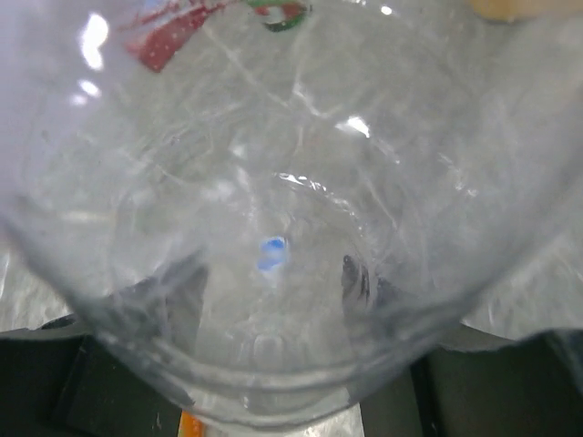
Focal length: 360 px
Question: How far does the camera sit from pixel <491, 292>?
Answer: 24.2 centimetres

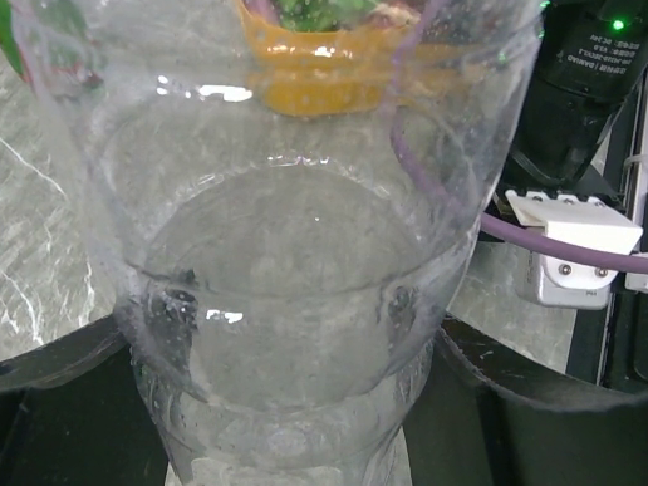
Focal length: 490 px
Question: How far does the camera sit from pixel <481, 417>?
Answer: 7.3 centimetres

